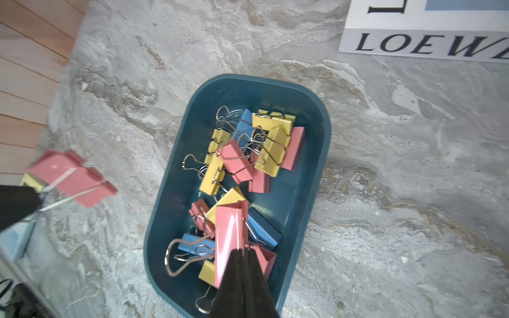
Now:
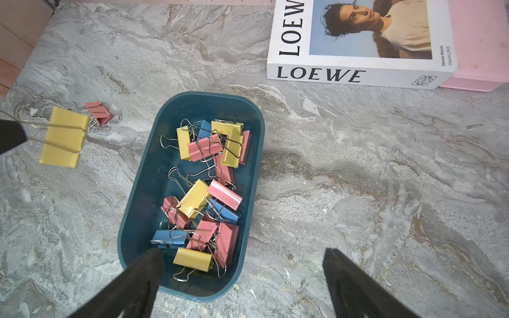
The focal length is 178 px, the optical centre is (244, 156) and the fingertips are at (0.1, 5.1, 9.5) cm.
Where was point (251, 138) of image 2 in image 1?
[305, 137]
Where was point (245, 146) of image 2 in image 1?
[295, 149]
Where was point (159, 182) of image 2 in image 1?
[190, 180]
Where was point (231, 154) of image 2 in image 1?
[270, 158]
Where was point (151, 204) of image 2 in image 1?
[180, 204]
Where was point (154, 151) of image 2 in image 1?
[184, 148]
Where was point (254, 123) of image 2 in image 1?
[310, 118]
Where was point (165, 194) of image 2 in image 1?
[196, 193]
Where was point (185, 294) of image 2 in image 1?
out of view
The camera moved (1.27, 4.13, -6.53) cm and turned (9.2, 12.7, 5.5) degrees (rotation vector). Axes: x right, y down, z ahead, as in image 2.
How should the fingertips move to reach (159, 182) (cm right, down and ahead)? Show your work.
Same point in image 1: (190, 180)
Lens distortion: small
Corrected for the turn = (190, 180) rotated by (-9.2, -12.7, -5.5) degrees = (144, 222)
Parallax in y = 222 - 182 = 40 px
Pixels from centre = 222 - 156 = 66 px
Depth = (focal length · move down - pixels from centre · move ahead) / parallax = (178 · 4.13 - 66 · (-6.53)) / 40 = (735.14 - (-430.98)) / 40 = 1166.12 / 40 = 29.2 cm
Right of the camera ≈ -13.8 cm
Down from the camera ≈ 3.9 cm
Offset = (right, down, depth) - fingertips = (-13.8, 3.9, 29.2) - (0.1, 5.1, 9.5) = (-13.9, -1.2, 19.7) cm
If I closed now, would that point be between the fingertips? no
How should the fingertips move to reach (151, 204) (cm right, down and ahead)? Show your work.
Same point in image 1: (180, 204)
Lens distortion: small
Corrected for the turn = (180, 204) rotated by (-9.2, -12.7, -5.5) degrees = (132, 254)
Parallax in y = 254 - 204 = 50 px
Pixels from centre = 254 - 156 = 98 px
Depth = (focal length · move down - pixels from centre · move ahead) / parallax = (178 · 4.13 - 98 · (-6.53)) / 50 = (735.14 - (-639.94)) / 50 = 1375.08 / 50 = 27.5 cm
Right of the camera ≈ -14.3 cm
Down from the camera ≈ 6.9 cm
Offset = (right, down, depth) - fingertips = (-14.3, 6.9, 27.5) - (0.1, 5.1, 9.5) = (-14.4, 1.8, 18.0) cm
If I closed now, would that point be between the fingertips? no
